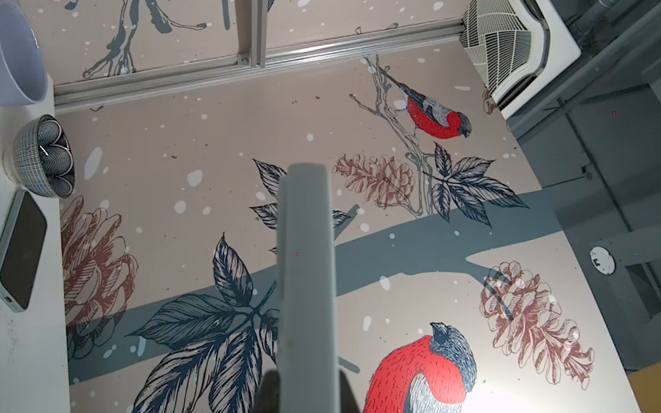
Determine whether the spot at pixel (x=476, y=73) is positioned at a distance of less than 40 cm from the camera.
No.

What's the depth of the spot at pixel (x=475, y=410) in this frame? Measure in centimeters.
Somewhere near 75.5 cm.

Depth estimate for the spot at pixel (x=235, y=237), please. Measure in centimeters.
I'd estimate 75.9 cm.

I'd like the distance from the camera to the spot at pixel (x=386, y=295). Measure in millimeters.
I'd estimate 775 mm.

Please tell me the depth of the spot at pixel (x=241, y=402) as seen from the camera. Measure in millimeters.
It's roughly 693 mm from the lens.

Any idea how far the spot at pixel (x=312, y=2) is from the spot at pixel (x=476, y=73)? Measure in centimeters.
approx 43.9 cm

